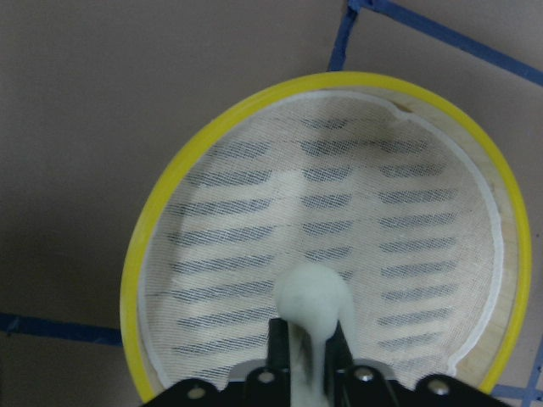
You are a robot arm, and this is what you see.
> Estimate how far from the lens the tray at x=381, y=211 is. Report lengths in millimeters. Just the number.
230
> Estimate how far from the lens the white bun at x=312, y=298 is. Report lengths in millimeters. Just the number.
164
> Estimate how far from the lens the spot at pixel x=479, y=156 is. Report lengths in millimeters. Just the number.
237
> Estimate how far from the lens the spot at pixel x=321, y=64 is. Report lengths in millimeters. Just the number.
240
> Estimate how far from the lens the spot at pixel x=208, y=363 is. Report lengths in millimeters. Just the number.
207
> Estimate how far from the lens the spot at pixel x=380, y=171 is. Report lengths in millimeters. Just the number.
226
